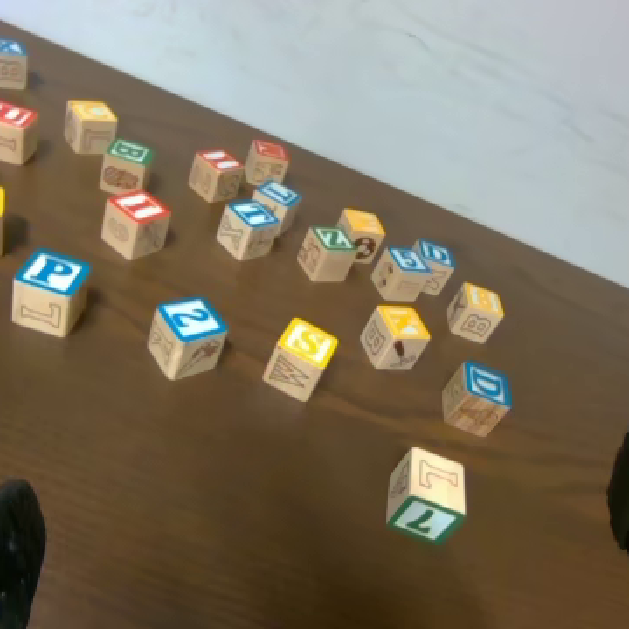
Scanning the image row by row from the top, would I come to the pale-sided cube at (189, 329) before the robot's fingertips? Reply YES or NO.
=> YES
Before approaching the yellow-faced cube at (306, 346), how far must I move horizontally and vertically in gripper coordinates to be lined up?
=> left by 6 mm and down by 79 mm
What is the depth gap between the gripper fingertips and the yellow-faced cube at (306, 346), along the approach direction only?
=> approx. 211 mm
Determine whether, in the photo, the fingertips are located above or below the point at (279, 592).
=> above
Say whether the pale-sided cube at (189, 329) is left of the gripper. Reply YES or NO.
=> YES
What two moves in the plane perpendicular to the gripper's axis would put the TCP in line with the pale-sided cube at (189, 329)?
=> left by 66 mm and down by 60 mm
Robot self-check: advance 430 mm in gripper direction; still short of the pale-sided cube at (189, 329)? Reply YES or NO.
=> NO
